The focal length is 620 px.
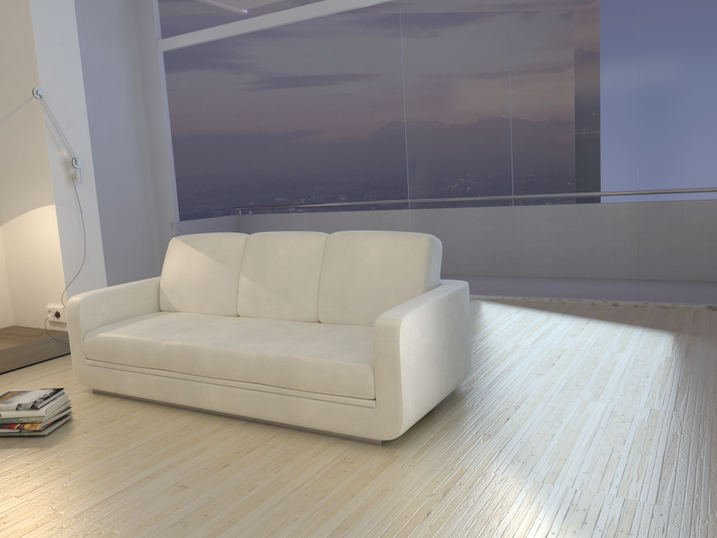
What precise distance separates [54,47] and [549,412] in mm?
4040

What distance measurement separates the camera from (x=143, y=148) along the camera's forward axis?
7403 millimetres

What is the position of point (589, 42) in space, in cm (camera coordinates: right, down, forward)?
(182, -178, 488)

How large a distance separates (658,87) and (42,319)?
4.97 m

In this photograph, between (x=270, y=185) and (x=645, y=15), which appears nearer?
(x=645, y=15)

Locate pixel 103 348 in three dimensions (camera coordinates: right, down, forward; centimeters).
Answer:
(-141, 44, 344)

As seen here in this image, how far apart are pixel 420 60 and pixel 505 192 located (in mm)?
1429

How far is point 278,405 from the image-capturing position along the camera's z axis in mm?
2871

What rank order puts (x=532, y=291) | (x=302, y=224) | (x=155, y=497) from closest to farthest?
(x=155, y=497)
(x=532, y=291)
(x=302, y=224)

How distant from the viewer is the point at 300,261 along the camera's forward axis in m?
3.46

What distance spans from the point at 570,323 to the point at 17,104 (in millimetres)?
4290

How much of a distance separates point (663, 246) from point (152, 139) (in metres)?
5.65

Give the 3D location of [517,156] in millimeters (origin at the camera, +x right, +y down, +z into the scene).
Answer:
(1354, -959, 5301)

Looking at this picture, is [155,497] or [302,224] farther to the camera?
[302,224]

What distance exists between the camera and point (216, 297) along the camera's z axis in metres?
3.72

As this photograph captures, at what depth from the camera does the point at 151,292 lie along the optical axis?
13.0 feet

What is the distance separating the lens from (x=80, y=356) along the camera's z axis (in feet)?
11.7

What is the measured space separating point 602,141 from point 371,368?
3.33 m

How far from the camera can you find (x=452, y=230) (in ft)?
18.7

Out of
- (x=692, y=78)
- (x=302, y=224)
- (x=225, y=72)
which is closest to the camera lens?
(x=692, y=78)

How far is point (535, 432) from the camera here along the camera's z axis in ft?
8.82

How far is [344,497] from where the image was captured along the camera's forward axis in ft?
7.32
